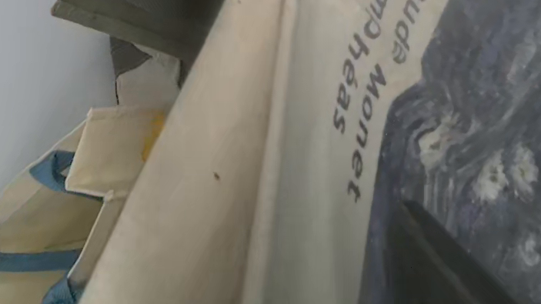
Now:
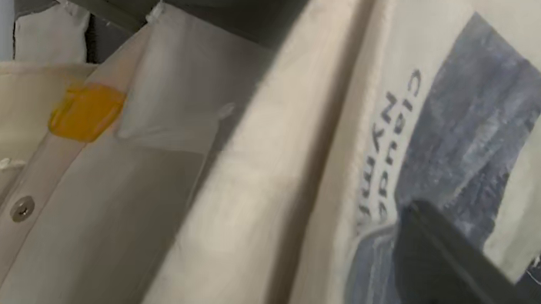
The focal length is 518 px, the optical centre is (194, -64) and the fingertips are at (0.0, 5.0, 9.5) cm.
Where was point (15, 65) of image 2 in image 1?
[111, 110]
